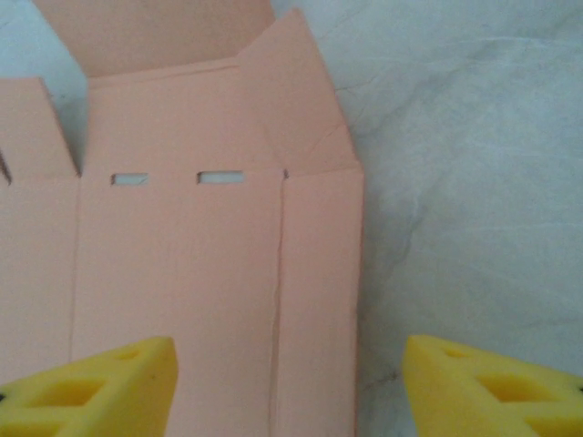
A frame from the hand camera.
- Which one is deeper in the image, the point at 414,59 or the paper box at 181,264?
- The paper box at 181,264
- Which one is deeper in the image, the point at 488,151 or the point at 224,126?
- The point at 224,126
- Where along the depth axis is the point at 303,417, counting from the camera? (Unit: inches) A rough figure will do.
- 5 inches
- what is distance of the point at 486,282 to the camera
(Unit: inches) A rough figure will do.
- 4 inches
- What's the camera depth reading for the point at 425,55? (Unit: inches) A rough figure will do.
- 5 inches
